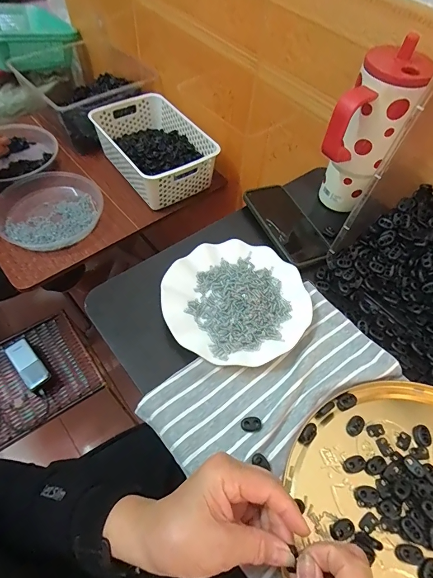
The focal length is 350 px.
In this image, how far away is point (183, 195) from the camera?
866 millimetres

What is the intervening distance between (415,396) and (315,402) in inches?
4.75

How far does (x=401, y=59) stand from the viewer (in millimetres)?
417

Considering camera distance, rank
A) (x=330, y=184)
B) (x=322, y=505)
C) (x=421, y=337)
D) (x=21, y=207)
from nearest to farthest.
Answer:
(x=322, y=505) < (x=421, y=337) < (x=330, y=184) < (x=21, y=207)

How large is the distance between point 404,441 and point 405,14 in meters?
0.53

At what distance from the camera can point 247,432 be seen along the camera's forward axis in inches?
14.71

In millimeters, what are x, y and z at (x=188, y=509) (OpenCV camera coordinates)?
(-20, 157, 247)

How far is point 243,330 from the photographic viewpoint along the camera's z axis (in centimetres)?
42.1

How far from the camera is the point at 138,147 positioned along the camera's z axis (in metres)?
0.87

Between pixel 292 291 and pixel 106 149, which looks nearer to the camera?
pixel 292 291

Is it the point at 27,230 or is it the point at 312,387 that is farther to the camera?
the point at 27,230

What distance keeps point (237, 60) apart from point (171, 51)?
0.66 m

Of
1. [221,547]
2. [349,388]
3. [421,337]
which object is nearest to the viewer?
[221,547]

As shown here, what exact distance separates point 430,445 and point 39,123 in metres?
1.24

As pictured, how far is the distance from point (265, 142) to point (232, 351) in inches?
22.20

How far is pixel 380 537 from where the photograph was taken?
0.33 metres

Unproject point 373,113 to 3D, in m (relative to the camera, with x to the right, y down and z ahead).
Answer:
(0.199, -0.223, 0.442)

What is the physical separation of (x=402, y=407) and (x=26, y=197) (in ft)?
2.92

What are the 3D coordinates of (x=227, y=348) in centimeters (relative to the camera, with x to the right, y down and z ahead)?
(1.2, 7.0, 40.5)

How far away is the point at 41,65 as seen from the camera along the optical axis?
1201 mm

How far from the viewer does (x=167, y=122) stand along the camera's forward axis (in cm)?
97.0

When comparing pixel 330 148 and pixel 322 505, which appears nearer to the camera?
pixel 322 505

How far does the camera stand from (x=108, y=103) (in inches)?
35.66
